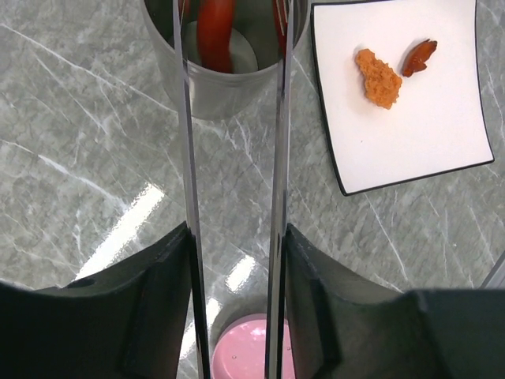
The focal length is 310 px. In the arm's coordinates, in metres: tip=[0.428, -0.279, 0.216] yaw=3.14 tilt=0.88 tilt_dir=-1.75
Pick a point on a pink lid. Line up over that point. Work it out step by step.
Pink lid: at (241, 351)
Where the gripper would land: (211, 204)
Offset right in the picture ≈ 0.035 m
Offset up in the picture ≈ -0.171 m
Picture right, in the arm's axes = (cos(yaw), sin(yaw)) = (cos(3.14), sin(3.14)) = (-1.000, 0.002)
Picture up, in the arm's axes = (-sin(yaw), cos(yaw)) = (-0.002, -1.000)
Move = offset right · picture right + offset up · picture up = 0.035 · (-1.000, 0.002) + (-0.171) · (-0.002, -1.000) = (-0.035, 0.171) m
Target = tip + move = (0.428, -0.279) + (-0.035, 0.171) = (0.393, -0.108) m
Distance to move = √((-0.035)² + 0.171²) = 0.175 m
Already lined up (within 0.02 m)? 0.175 ≥ 0.02, so no
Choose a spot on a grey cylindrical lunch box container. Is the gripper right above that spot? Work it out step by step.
Grey cylindrical lunch box container: at (213, 86)
Where the gripper would land: (211, 204)
Offset right in the picture ≈ -0.009 m
Offset up in the picture ≈ 0.087 m
Picture right, in the arm's axes = (cos(yaw), sin(yaw)) = (cos(3.14), sin(3.14)) = (-1.000, 0.002)
Picture up, in the arm's axes = (-sin(yaw), cos(yaw)) = (-0.002, -1.000)
Move = offset right · picture right + offset up · picture up = -0.009 · (-1.000, 0.002) + 0.087 · (-0.002, -1.000) = (0.009, -0.087) m
Target = tip + move = (0.428, -0.279) + (0.009, -0.087) = (0.437, -0.366) m
Distance to move = √(0.009² + (-0.087)²) = 0.087 m
Lined up (within 0.02 m)? 0.087 ≥ 0.02, so no
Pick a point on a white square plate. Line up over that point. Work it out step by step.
White square plate: at (411, 134)
Where the gripper would land: (211, 204)
Offset right in the picture ≈ 0.240 m
Offset up in the picture ≈ 0.085 m
Picture right, in the arm's axes = (cos(yaw), sin(yaw)) = (cos(3.14), sin(3.14)) = (-1.000, 0.002)
Picture up, in the arm's axes = (-sin(yaw), cos(yaw)) = (-0.002, -1.000)
Move = offset right · picture right + offset up · picture up = 0.240 · (-1.000, 0.002) + 0.085 · (-0.002, -1.000) = (-0.240, -0.085) m
Target = tip + move = (0.428, -0.279) + (-0.240, -0.085) = (0.188, -0.364) m
Distance to move = √((-0.240)² + (-0.085)²) = 0.255 m
Already lined up (within 0.02 m)? 0.255 ≥ 0.02, so no
